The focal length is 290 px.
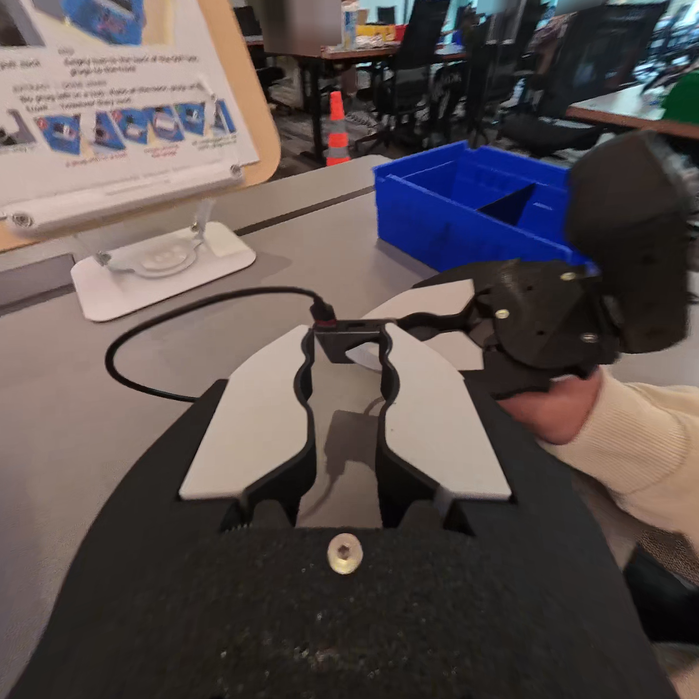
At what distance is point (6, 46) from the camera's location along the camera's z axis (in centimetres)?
23.3

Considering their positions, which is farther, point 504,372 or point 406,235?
point 406,235

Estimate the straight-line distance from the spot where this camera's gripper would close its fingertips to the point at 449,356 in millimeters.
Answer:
71

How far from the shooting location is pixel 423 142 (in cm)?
292.6

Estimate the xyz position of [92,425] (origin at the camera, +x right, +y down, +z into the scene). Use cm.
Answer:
(-23.3, 6.9, 26.6)

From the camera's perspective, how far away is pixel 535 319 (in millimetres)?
165

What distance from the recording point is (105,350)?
1.061 ft

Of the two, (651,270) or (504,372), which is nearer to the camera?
(651,270)

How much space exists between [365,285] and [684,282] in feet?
1.04

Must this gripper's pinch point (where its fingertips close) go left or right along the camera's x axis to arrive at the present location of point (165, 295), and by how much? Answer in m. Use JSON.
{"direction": "left", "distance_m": 0.238}

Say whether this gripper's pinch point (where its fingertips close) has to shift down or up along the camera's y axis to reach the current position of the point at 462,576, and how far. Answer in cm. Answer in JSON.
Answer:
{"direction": "down", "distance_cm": 4.5}

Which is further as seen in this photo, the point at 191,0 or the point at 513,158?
the point at 513,158

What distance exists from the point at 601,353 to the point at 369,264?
13.07 inches

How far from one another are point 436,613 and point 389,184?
446 millimetres

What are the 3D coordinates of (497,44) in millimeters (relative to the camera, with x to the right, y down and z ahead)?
(1182, -2444, 2348)

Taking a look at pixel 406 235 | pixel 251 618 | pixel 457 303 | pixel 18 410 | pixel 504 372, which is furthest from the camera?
pixel 406 235

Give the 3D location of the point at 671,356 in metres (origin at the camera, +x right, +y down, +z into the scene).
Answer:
(0.350, 0.008, 0.319)

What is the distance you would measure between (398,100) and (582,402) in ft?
10.22

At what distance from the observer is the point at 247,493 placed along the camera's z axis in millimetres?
62

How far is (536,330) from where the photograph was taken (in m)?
0.16

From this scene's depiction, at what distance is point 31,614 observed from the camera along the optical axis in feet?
0.60

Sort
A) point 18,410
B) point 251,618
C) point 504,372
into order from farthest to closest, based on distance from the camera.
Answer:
1. point 18,410
2. point 504,372
3. point 251,618

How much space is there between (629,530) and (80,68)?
0.58m

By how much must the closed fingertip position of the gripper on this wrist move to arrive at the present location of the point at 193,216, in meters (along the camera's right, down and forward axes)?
(-0.282, -0.233, 0.391)

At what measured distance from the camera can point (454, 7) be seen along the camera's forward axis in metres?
3.71

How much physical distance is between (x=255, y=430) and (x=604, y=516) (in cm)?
28.0

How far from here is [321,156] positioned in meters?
2.69
